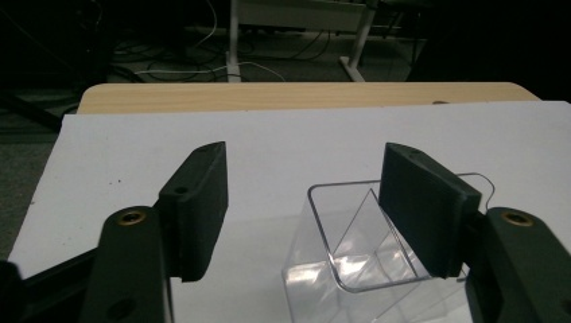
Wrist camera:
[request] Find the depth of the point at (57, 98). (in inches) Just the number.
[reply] 48.5
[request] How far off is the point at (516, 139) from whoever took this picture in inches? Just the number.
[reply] 16.8
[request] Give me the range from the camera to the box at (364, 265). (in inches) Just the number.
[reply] 9.7
